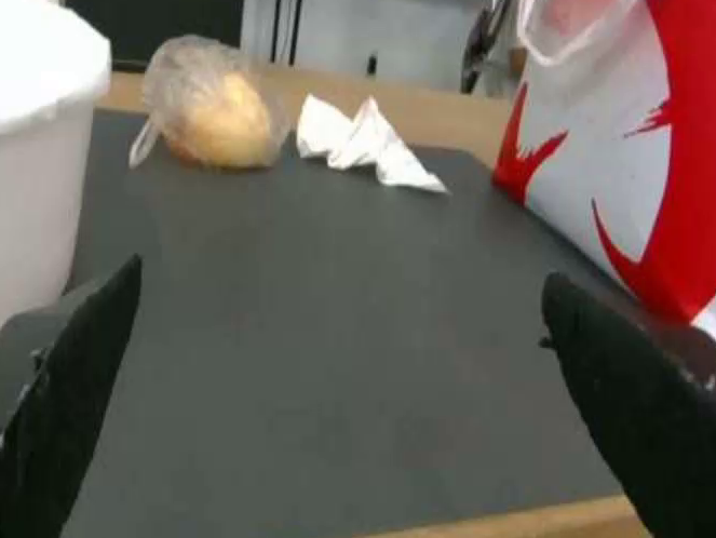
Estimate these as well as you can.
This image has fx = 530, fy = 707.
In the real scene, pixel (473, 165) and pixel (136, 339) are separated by 45 cm, point to point.
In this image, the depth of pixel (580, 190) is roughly 44 cm.
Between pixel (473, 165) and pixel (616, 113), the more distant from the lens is pixel (473, 165).
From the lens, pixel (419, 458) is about 24 cm away.
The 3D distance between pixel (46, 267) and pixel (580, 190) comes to 39 cm.
